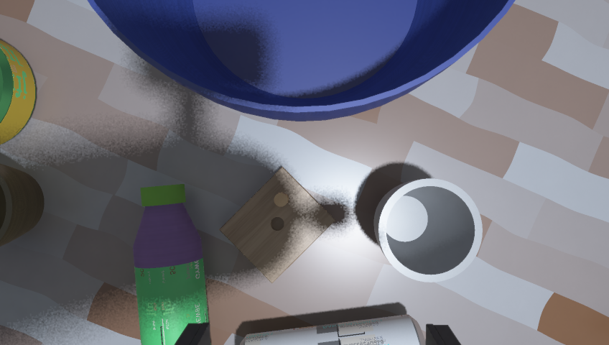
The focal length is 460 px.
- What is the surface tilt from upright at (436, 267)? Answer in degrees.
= 3
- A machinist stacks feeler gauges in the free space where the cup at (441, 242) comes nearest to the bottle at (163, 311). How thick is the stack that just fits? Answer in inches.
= 4.8
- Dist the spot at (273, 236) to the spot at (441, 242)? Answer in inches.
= 4.7
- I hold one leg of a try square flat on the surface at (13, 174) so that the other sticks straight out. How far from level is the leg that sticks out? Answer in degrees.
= 9
